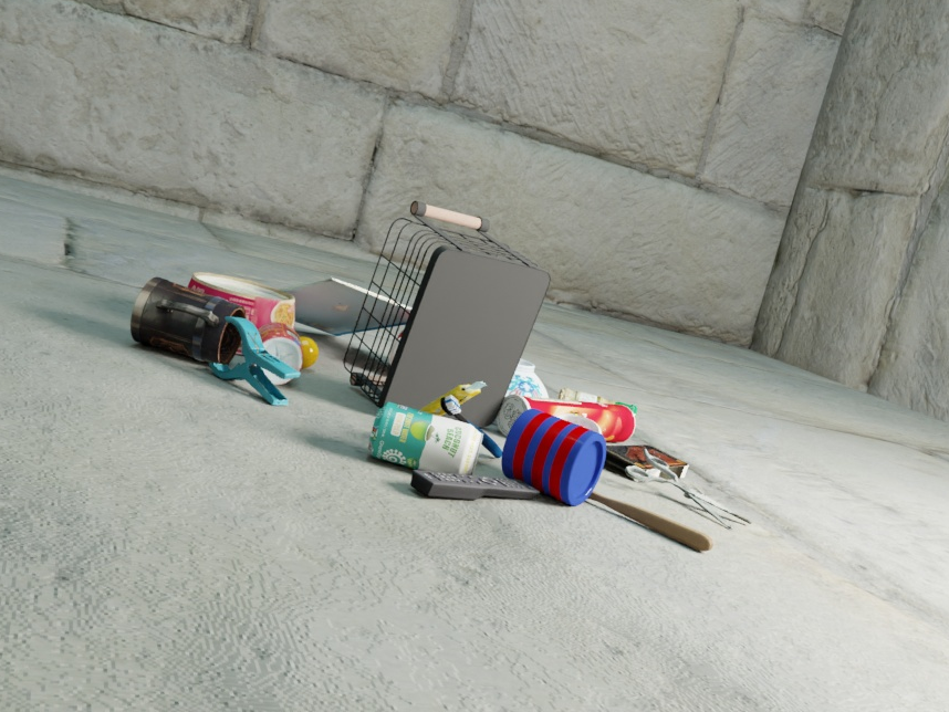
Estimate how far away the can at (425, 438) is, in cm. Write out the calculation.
Opposite edges: (371, 426), (478, 456)
Actual span ≈ 10.5 cm
Apparent span = √((478 - 371)² + (456 - 426)²) = 111 px
Focal length ≈ 1010 px
Depth = focal length · actual span / apparent span = 1010 · 10.5 / 111 = 95.5 cm
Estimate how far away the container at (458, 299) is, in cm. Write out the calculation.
Opposite edges: (479, 216), (408, 406)
Actual span ≈ 24.0 cm
Apparent span = √((479 - 408)² + (406 - 216)²) = 203 px
Depth = focal length · actual span / apparent span = 1010 · 24.0 / 203 = 119.4 cm
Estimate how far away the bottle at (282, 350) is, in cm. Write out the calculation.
Opposite edges: (272, 322), (285, 384)
Actual span ≈ 7.5 cm
Apparent span = √((285 - 272)² + (384 - 322)²) = 63 px
Depth = focal length · actual span / apparent span = 1010 · 7.5 / 63 = 120.2 cm
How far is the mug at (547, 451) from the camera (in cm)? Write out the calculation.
Opposite edges: (506, 436), (600, 475)
Actual span ≈ 10.2 cm
Apparent span = √((600 - 506)² + (475 - 436)²) = 102 px
Depth = focal length · actual span / apparent span = 1010 · 10.2 / 102 = 101.0 cm
